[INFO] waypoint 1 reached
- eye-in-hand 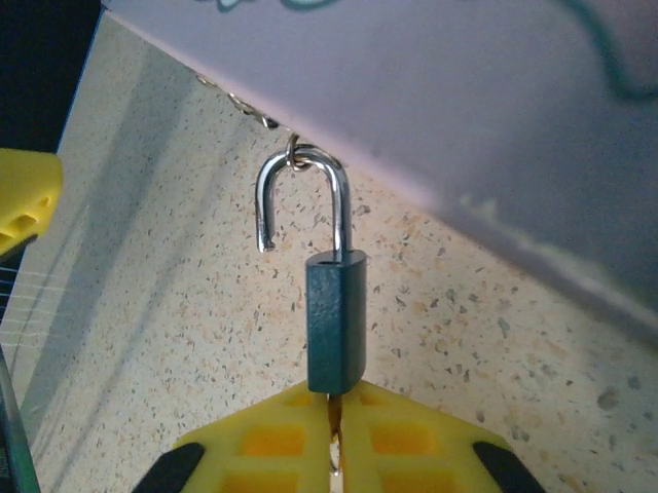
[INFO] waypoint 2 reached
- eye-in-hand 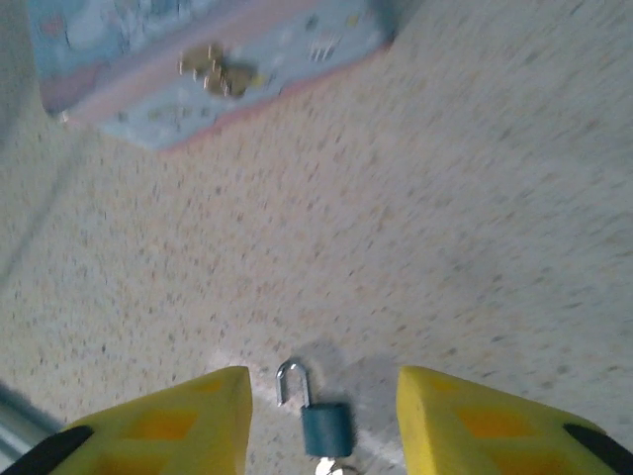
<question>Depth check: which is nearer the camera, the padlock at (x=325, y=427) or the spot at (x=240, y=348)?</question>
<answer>The padlock at (x=325, y=427).</answer>
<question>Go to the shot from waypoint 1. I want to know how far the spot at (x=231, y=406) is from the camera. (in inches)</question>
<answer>The depth is 6.0 inches.</answer>
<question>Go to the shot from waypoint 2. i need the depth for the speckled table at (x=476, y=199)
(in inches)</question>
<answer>Somewhere near 7.3 inches.</answer>
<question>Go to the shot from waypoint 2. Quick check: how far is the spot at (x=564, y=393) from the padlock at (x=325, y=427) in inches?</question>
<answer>Somewhere around 4.3 inches.</answer>
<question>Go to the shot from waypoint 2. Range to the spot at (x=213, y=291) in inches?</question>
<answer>It's 9.3 inches away.</answer>
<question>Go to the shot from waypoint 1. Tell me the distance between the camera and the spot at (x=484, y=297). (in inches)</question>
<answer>Somewhere near 3.8 inches.</answer>
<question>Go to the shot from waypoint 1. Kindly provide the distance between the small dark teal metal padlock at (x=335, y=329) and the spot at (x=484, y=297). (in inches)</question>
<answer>They're about 1.6 inches apart.</answer>
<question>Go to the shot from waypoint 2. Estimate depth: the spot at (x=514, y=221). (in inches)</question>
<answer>The depth is 7.1 inches.</answer>
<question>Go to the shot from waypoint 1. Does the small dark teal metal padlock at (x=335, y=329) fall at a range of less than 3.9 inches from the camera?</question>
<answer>Yes.</answer>
